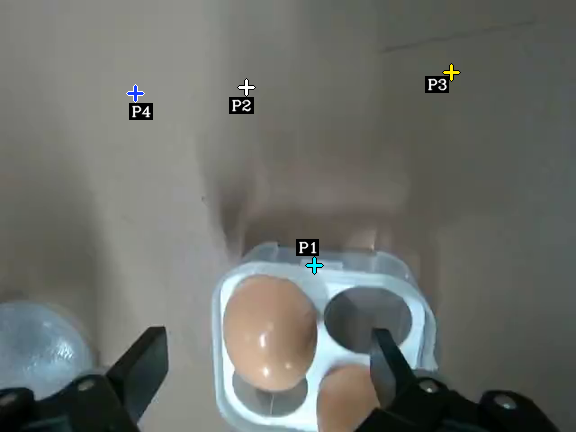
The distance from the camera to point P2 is 17.2 cm.
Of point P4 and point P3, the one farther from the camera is point P4.
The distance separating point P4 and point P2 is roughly 6.0 cm.
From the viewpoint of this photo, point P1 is 16.4 cm away.
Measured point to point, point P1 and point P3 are 10.7 cm apart.
